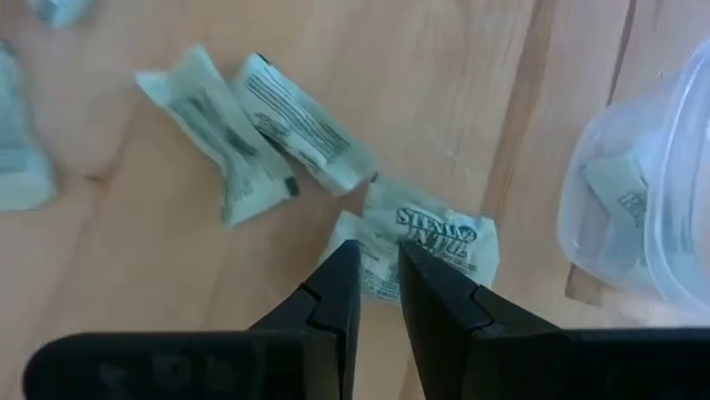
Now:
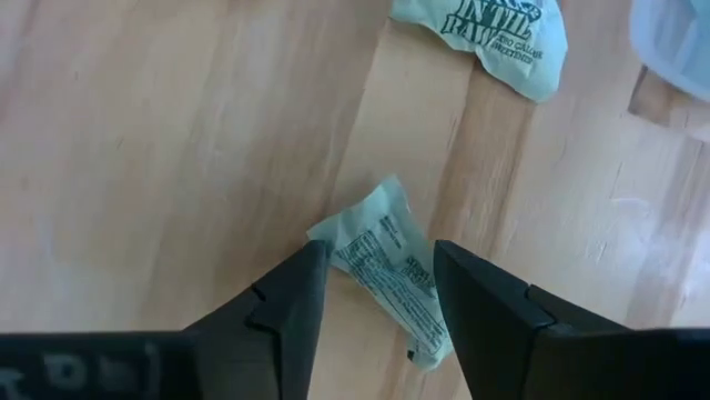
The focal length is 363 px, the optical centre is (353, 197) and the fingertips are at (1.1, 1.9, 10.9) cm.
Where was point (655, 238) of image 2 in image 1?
out of view
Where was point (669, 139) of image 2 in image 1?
[602, 315]
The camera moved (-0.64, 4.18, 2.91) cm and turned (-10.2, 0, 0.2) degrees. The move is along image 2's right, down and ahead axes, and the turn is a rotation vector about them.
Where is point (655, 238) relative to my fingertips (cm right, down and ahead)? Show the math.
Same point in image 1: out of view, so can't triangulate
Depth ≈ 12.3 cm
Right of the camera ≈ 10.4 cm
Down from the camera ≈ 1.4 cm
Offset = (right, down, depth) − fingertips = (10.4, 1.4, 12.3) − (1.1, 1.9, 10.9) = (9.3, -0.5, 1.4) cm
Between the fingers? no
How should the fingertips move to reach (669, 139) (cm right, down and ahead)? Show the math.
Same point in image 1: (602, 315)
Lens distortion: small
Without the rotation = (602, 315) rotated by (10.2, 0, -0.2) degrees = (592, 246)
Parallax in y = 246 − 139 = 107 px
Pixels from centre = 246 − 197 = 49 px
Depth = (focal length × move down − pixels from centre × move ahead) ÷ parallax = (363 × 4.18 − 49 × 2.91) ÷ 107 = (1517.34 − 142.59) ÷ 107 = 1374.75 ÷ 107 = 12.8 cm
Right of the camera ≈ 11.3 cm
Down from the camera ≈ -2.1 cm
Offset = (right, down, depth) − fingertips = (11.3, -2.1, 12.8) − (1.1, 1.9, 10.9) = (10.2, -4.0, 1.9) cm
Between the fingers? no
